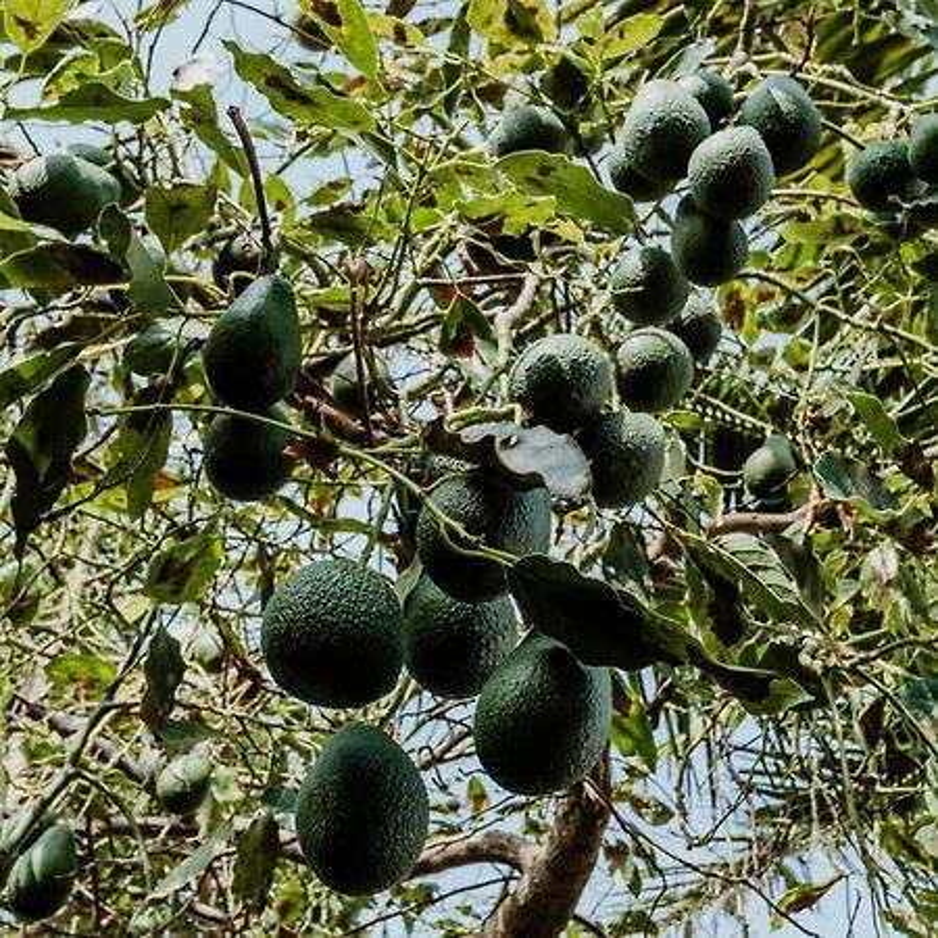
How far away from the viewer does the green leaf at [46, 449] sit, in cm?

125.5 cm, roughly.

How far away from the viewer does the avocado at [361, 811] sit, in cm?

119.3 cm, roughly.

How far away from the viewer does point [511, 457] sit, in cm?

113.0 cm, roughly.

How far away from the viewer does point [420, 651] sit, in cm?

120.8 cm, roughly.

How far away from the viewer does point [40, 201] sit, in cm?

139.0 cm, roughly.

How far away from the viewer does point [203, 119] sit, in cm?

134.3 cm, roughly.

